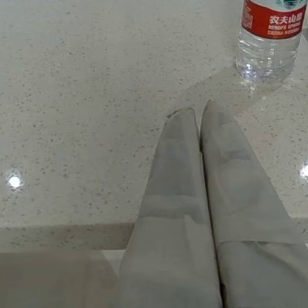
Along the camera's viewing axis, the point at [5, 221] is 37.4 centimeters out.
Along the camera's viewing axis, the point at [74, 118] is 46.6 centimeters out.
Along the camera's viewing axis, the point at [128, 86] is 50.2 centimeters out.
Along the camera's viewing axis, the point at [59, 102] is 48.6 centimeters out.
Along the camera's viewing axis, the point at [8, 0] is 67.5 centimeters out.
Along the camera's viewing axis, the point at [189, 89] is 49.6 centimeters out.
